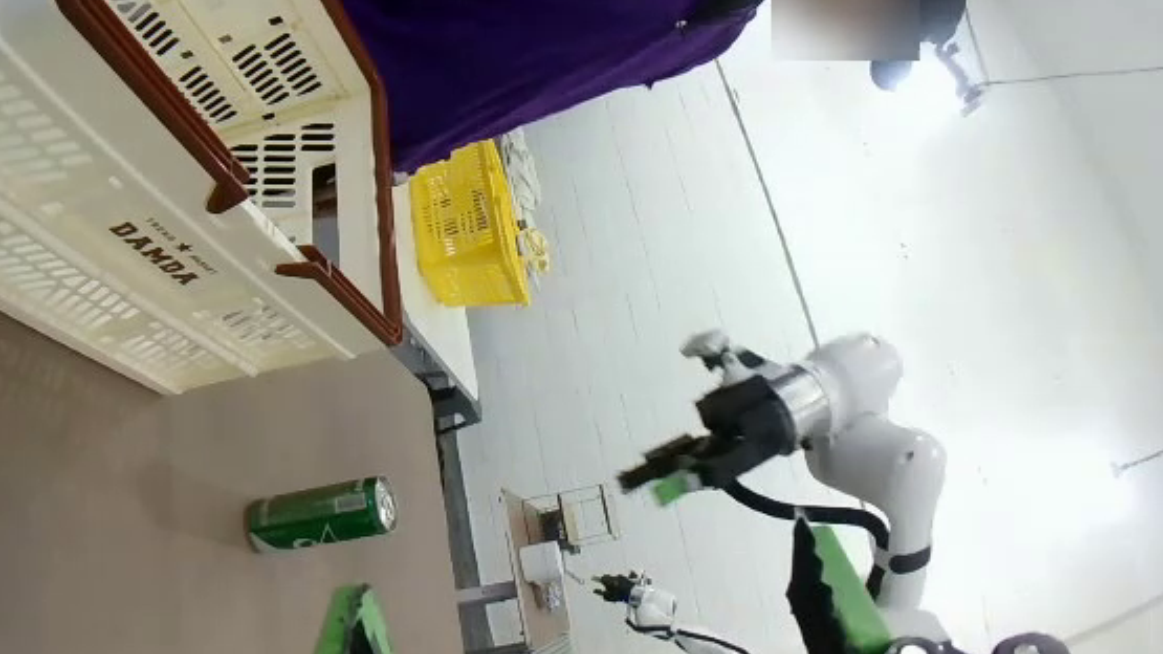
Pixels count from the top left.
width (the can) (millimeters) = 49
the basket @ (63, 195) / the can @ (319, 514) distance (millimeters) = 388
